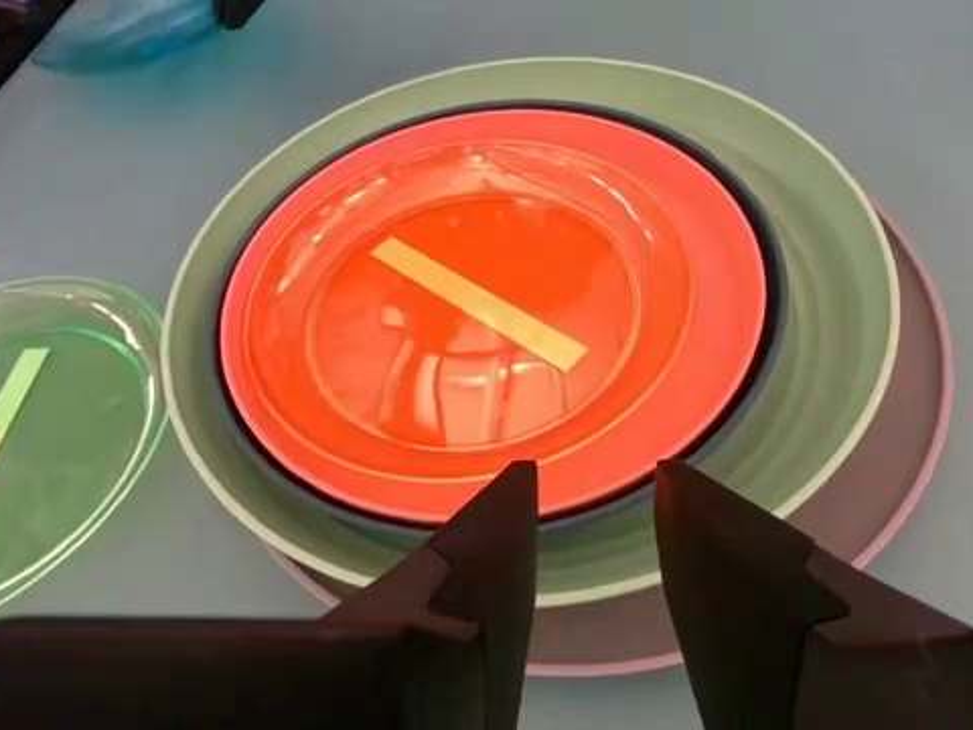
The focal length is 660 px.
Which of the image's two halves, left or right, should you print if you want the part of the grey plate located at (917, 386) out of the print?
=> left
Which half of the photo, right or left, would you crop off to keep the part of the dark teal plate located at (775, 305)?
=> left
